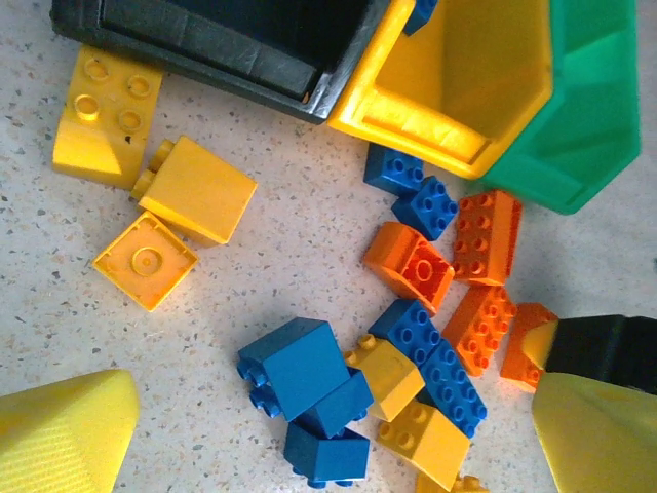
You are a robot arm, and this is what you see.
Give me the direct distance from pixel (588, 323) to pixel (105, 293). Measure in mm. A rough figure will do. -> 278
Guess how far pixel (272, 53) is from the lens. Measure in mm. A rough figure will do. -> 180
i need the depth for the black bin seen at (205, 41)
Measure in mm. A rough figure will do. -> 168
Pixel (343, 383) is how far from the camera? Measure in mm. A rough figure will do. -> 197
